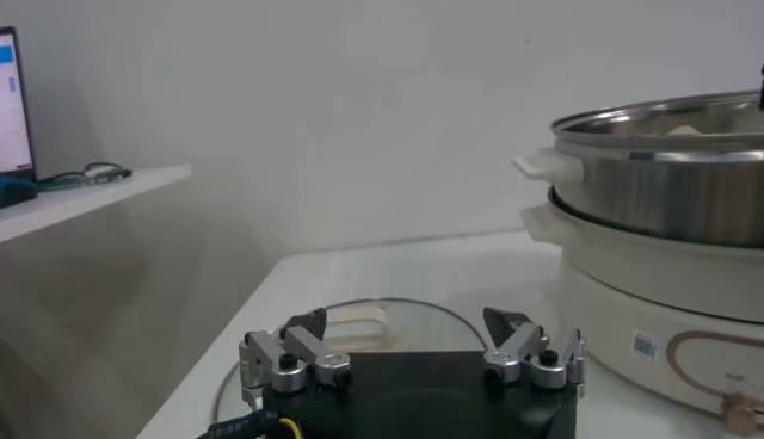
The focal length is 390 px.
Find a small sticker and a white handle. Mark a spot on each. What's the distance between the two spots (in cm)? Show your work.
Small sticker: pixel (642, 341), depth ≈ 30.9 cm
White handle: pixel (553, 166), depth ≈ 33.2 cm
Difference across the image ≈ 15.6 cm
Depth difference = 33.2 - 30.9 = 2.3 cm
Total distance = sqrt(difference across the image^2 + depth difference^2) = sqrt(15.6^2 + 2.3^2) = 15.8 cm
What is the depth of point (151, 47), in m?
0.670
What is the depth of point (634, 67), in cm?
62.8
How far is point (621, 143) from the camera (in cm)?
28.0
